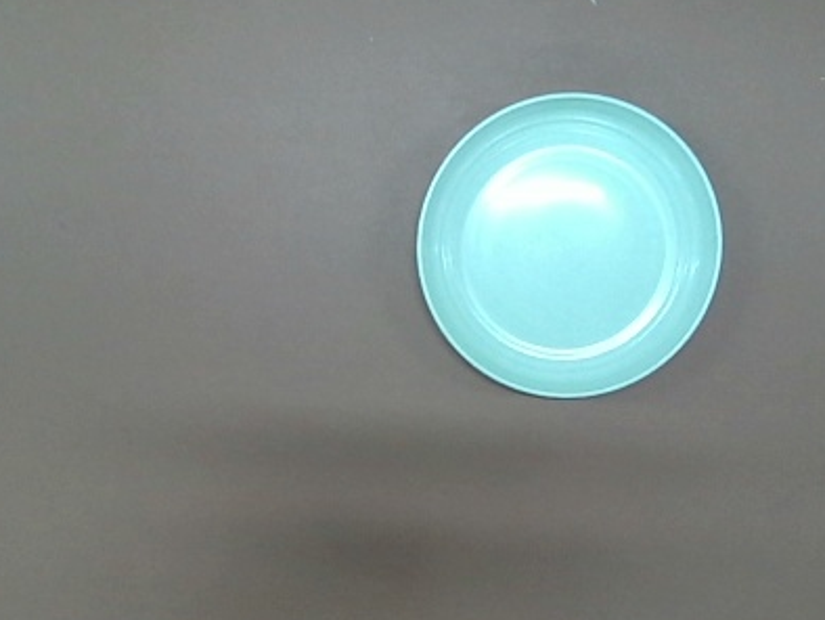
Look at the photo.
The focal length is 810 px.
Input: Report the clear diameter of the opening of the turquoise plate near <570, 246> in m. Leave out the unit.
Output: 0.19
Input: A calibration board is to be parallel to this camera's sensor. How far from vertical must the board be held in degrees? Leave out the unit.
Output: 86
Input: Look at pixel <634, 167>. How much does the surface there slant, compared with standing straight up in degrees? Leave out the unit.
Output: 78
